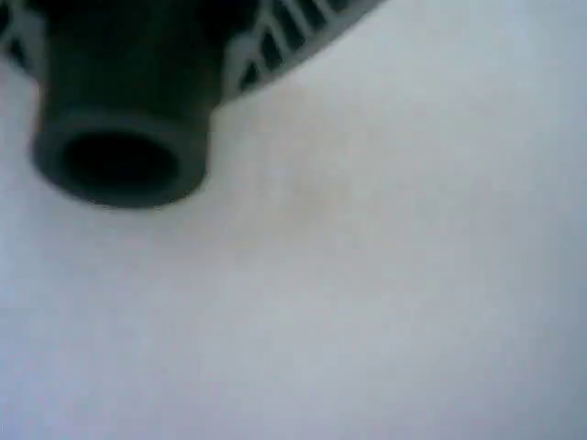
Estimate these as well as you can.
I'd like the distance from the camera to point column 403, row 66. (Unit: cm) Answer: 12.5 cm.
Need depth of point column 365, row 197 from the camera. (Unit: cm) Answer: 14.7 cm.
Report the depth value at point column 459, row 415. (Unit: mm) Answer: 201 mm.
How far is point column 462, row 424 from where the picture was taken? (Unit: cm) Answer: 20.4 cm.
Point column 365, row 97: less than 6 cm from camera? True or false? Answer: False.
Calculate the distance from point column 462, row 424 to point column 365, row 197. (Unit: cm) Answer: 13.6 cm.
